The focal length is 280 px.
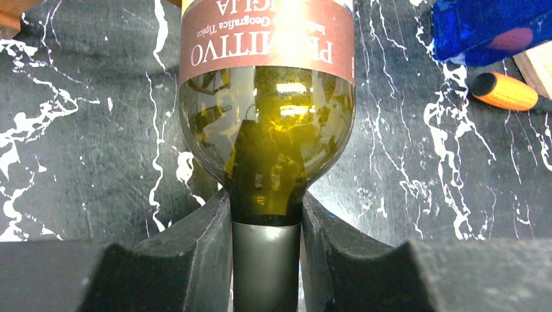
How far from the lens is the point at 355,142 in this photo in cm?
23.0

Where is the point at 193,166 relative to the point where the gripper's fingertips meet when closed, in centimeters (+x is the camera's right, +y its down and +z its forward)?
(-5.2, -1.2, 4.7)

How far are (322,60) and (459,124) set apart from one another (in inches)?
8.96

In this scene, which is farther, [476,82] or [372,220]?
[476,82]

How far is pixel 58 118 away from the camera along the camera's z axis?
17.7cm

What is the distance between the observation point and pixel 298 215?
0.12 metres

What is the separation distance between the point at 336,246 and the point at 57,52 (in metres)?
0.21

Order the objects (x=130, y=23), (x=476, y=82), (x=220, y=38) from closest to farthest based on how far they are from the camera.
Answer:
(x=220, y=38) < (x=130, y=23) < (x=476, y=82)

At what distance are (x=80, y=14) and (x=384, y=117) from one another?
23.8 centimetres

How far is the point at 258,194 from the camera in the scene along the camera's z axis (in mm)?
105

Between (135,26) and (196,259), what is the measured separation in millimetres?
186

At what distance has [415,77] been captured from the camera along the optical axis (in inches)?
9.89

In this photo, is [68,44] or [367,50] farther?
[367,50]

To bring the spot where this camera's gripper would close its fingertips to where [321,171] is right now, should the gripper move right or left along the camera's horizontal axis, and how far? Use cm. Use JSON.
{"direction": "right", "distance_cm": 2.3}

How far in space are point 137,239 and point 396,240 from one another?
0.20 meters

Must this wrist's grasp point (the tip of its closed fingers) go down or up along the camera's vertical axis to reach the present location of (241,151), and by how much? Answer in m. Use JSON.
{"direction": "up", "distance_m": 0.020}

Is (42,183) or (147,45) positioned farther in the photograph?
(147,45)

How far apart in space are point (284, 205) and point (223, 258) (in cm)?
3.0

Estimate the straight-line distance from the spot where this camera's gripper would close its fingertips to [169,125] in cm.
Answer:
9.1

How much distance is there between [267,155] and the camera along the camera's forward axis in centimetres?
10.0

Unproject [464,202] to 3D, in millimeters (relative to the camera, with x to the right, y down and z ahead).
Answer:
(177, 40, 255)

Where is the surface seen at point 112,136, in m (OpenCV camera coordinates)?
(-0.104, -0.014, 0.184)

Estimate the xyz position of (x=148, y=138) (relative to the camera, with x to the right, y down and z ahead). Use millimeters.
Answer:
(-83, -14, 190)

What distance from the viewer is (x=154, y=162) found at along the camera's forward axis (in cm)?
19.0

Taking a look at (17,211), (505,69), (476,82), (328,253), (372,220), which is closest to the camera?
(328,253)

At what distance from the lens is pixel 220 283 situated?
100mm

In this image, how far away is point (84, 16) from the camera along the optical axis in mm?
185
